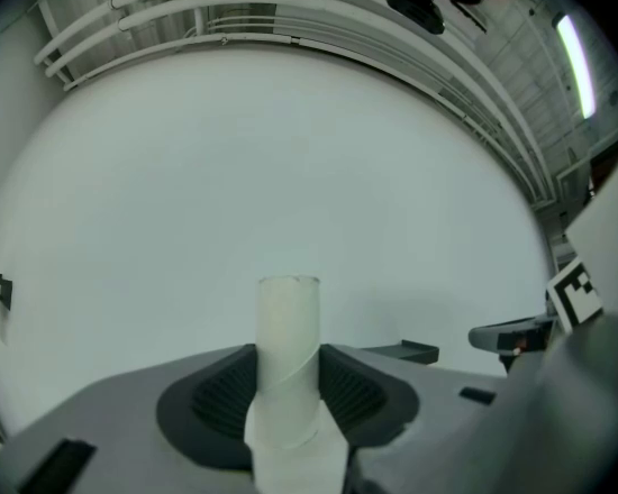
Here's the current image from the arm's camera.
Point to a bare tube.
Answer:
column 289, row 312
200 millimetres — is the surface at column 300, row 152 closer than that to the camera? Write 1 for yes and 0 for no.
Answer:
0
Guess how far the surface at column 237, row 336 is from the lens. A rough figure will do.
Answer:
approximately 221 millimetres
